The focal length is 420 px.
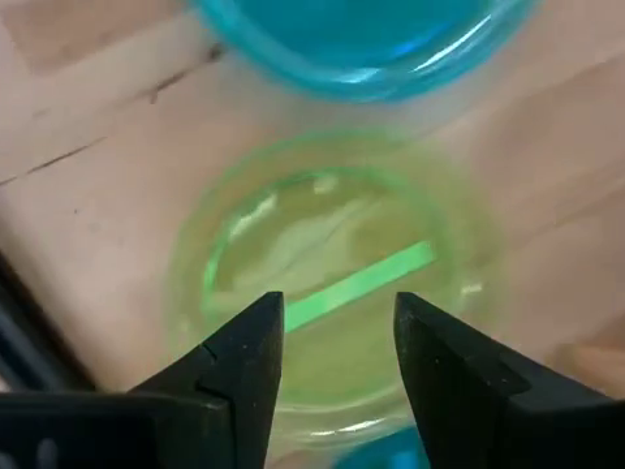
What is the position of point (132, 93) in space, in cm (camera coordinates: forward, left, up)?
(16.0, 6.9, 5.4)

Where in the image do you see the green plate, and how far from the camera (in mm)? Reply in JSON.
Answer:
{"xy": [330, 272], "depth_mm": 196}

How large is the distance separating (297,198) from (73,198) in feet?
0.299

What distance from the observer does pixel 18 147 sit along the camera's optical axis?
0.520 ft

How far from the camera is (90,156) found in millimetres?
164

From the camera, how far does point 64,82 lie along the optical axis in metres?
0.155

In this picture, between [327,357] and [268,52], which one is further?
[327,357]

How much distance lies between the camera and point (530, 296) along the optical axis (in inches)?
8.66

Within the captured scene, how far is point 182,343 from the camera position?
19.4 centimetres

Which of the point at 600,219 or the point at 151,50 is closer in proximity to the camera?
the point at 151,50

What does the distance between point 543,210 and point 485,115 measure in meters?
0.058

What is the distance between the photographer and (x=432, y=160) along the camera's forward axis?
189 millimetres

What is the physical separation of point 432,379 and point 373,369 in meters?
0.142

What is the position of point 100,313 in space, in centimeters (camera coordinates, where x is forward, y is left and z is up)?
(18.4, 9.4, -3.5)

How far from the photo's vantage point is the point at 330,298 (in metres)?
0.200

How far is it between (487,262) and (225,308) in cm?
12.9

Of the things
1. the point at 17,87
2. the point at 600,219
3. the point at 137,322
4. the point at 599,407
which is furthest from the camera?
the point at 600,219

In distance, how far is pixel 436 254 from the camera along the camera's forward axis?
20.3 centimetres
